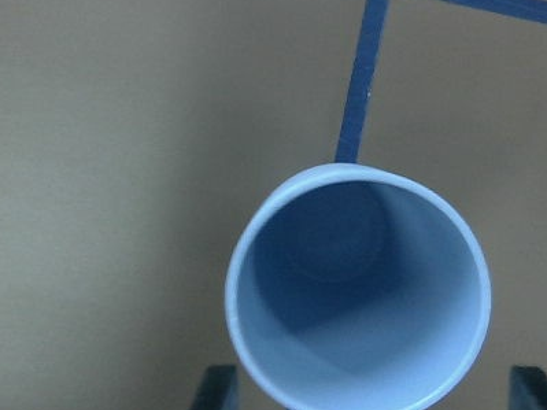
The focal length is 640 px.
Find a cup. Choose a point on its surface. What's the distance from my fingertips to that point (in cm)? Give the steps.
Where the fingertips would meet: at (371, 396), depth ≈ 16.0 cm
Cup: at (359, 290), depth ≈ 28.2 cm
Forward = object depth - fingertip depth = 28.2 - 16.0 = 12.2 cm
Right of the fingertips ≈ 0.4 cm
Down from the fingertips ≈ -0.4 cm
Straight-line distance = √(forward² + right² + down²) = √(12.2² + 0.4² + (-0.4)²) = 12.2 cm
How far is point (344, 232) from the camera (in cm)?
29.2
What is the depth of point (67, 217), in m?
0.28
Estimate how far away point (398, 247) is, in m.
0.28
